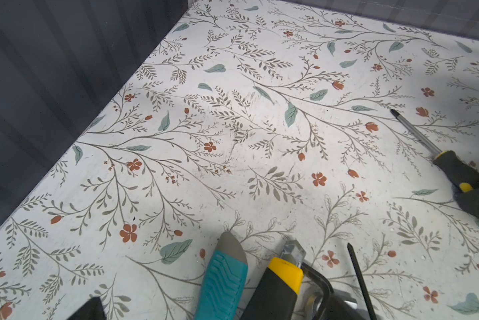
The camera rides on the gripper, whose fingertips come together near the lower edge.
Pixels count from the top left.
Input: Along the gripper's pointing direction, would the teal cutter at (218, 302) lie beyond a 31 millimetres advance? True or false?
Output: True.
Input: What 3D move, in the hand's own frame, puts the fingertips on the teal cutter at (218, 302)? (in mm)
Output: Shift 6 millimetres to the right, 78 millimetres down and 61 millimetres forward.
